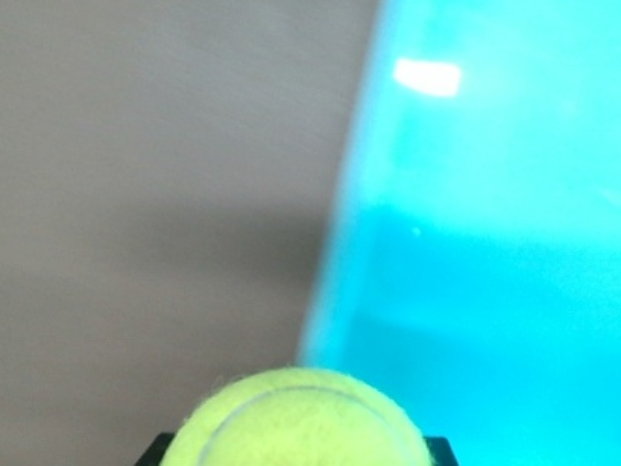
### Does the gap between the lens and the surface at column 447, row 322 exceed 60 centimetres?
No.

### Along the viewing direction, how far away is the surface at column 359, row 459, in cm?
12.2 centimetres from the camera.

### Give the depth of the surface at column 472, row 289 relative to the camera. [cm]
Looks like 27.1 centimetres.

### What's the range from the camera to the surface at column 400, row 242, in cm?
About 26.9 centimetres from the camera.

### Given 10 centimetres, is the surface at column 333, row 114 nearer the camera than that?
No.

